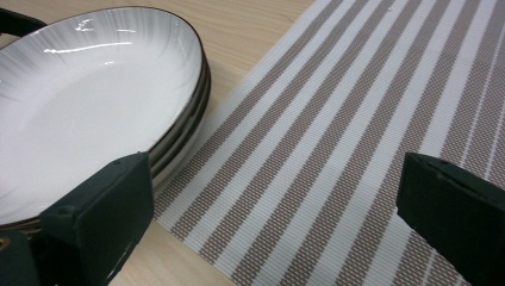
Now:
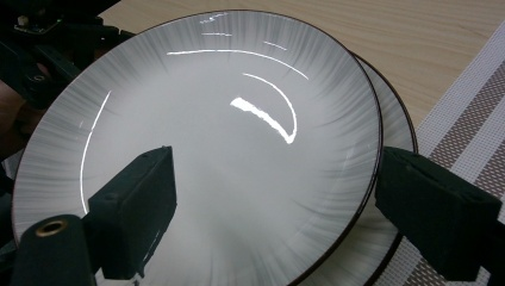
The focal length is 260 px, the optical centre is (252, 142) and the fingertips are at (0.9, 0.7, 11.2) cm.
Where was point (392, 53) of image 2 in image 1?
[235, 33]
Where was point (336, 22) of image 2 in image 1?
[199, 11]
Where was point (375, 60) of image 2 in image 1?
[223, 38]
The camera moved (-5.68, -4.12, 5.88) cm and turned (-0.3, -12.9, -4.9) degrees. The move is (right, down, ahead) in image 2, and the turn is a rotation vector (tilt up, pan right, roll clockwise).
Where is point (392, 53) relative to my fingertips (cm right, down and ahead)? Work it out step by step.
Same point in image 1: (235, 33)
Lens distortion: small
Without the rotation = (235, 33) rotated by (0.3, 12.9, 4.9) degrees = (304, 31)
Disparity in x = 304 - 392 = -88 px
Pixels from centre = 304 - 252 = 52 px
Depth = (focal length * move right - pixels from centre * move ahead) / disparity = (260 * (-5.68) - 52 * 5.88) / (-88) = (-1476.8 - 305.76) / (-88) = -1782.56 / (-88) = 20.3 cm
Right of the camera ~ 11.1 cm
Down from the camera ~ -7.1 cm
From the fingertips = (right, down, depth) - fingertips = (11.1, -7.1, 20.3) - (0.9, 0.7, 11.2) = (10.2, -7.8, 9.1) cm
If I closed now, would that point be between the fingertips? no
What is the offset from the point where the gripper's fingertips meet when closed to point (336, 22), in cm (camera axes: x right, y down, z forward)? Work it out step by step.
Same point in image 1: (199, 11)
Lens distortion: small
Without the rotation = (199, 11) rotated by (0.3, 12.9, 4.9) degrees = (269, 10)
Disparity in x = 269 - 336 = -67 px
Pixels from centre = 269 - 252 = 17 px
Depth = (focal length * move right - pixels from centre * move ahead) / disparity = (260 * (-5.68) - 17 * 5.88) / (-67) = (-1476.8 - 99.96) / (-67) = -1576.76 / (-67) = 23.5 cm
Right of the camera ~ 7.7 cm
Down from the camera ~ -11.1 cm
From the fingertips = (right, down, depth) - fingertips = (7.7, -11.1, 23.5) - (0.9, 0.7, 11.2) = (6.8, -11.8, 12.3) cm
If I closed now, would that point be between the fingertips? no
